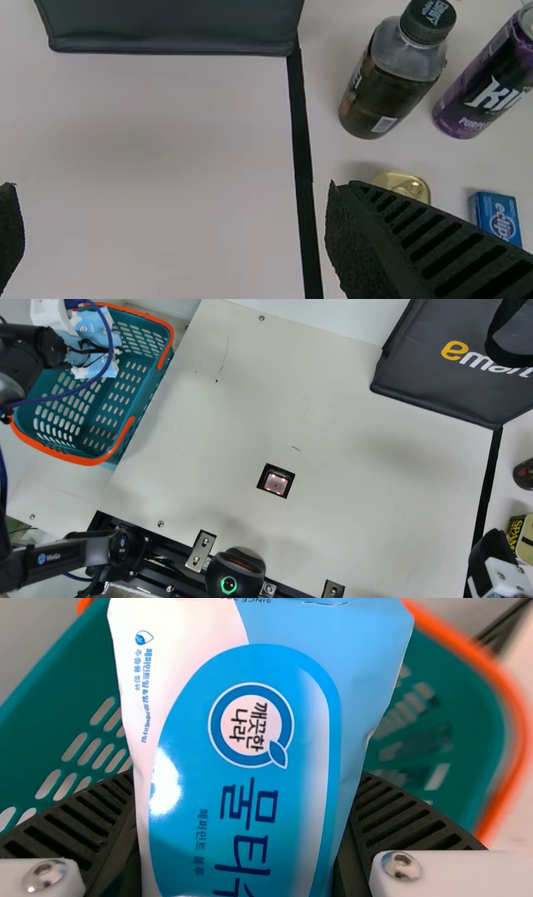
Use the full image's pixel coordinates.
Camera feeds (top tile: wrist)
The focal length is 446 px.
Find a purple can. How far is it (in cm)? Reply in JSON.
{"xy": [502, 76], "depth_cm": 39.9}
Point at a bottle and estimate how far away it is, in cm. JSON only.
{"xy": [394, 68], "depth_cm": 39.0}
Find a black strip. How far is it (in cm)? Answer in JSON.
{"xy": [310, 236], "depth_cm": 45.1}
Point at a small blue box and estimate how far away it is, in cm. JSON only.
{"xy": [495, 218], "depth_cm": 43.0}
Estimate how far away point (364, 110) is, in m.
0.451
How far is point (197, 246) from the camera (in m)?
0.445
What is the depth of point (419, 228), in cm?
9.0
